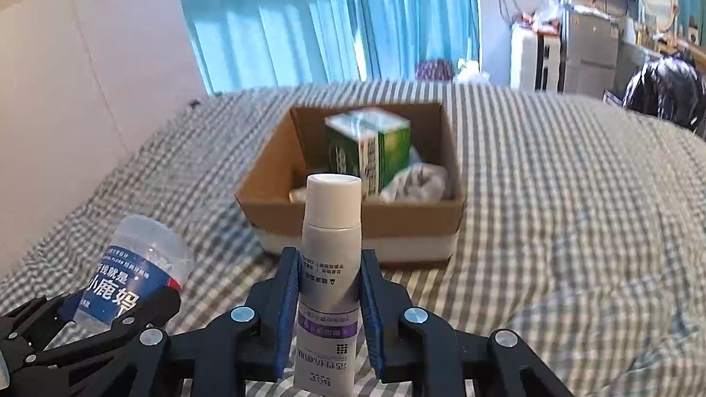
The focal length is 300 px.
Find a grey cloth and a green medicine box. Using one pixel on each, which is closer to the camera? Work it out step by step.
Grey cloth: at (578, 247), depth ≈ 26.4 cm
Green medicine box: at (367, 140), depth ≈ 31.9 cm
Comparison: 26.4 < 31.9
Answer: grey cloth
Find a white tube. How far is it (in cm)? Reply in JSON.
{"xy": [327, 329], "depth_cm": 10.7}
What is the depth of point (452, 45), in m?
2.014
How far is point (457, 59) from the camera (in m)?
2.054
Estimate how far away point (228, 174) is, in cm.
51.5
